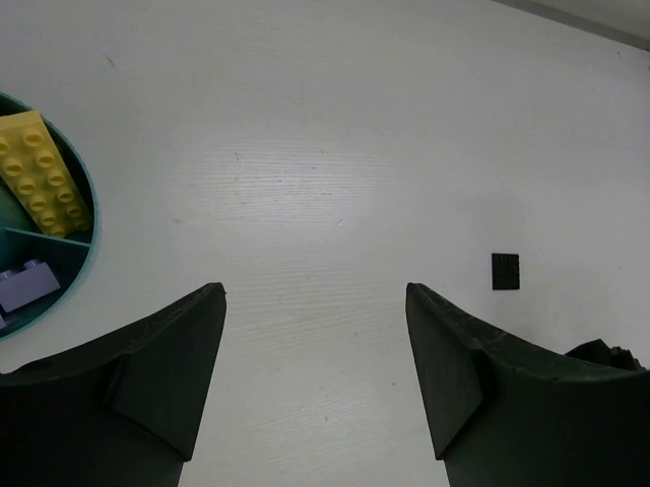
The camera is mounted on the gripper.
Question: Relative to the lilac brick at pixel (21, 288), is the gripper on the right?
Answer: yes

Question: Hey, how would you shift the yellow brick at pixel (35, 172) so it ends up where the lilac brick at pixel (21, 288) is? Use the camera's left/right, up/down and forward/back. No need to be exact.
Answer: left 1 inch, down 3 inches and forward 1 inch

